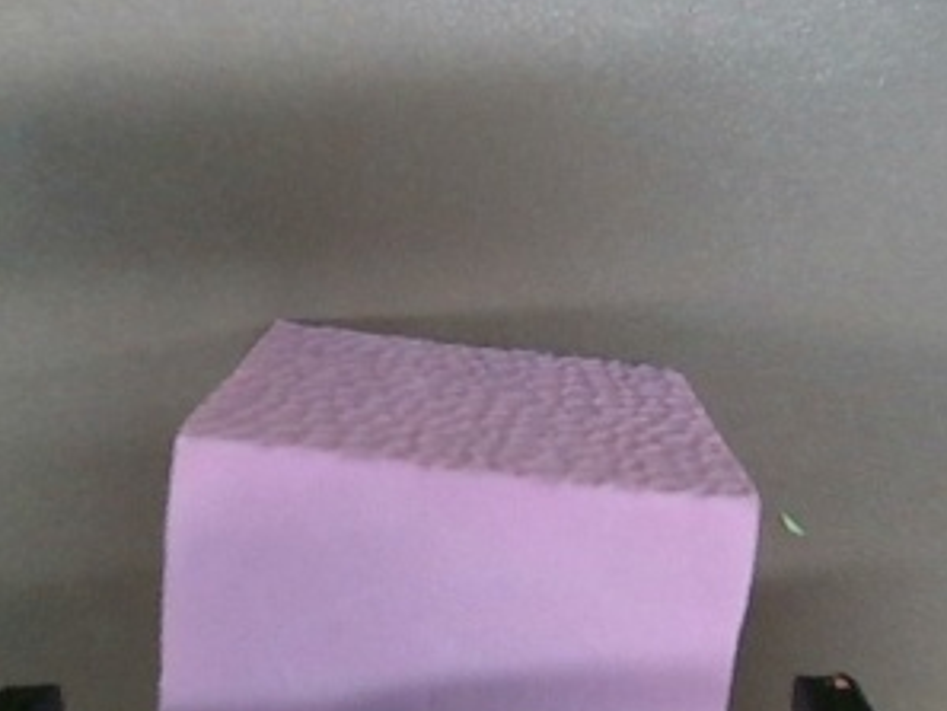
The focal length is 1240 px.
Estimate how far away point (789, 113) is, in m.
0.18
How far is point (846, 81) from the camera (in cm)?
17.5
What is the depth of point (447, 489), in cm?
12.0
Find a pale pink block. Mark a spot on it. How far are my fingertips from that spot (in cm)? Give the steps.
Where the fingertips would meet: at (433, 696), depth ≈ 16.4 cm
Pale pink block: at (460, 569), depth ≈ 12.1 cm
Forward = object depth - fingertip depth = 12.1 - 16.4 = -4.3 cm
Right of the fingertips ≈ 0.5 cm
Down from the fingertips ≈ -2.8 cm
Total distance = √(forward² + right² + down²) = √((-4.3)² + 0.5² + (-2.8)²) = 5.2 cm
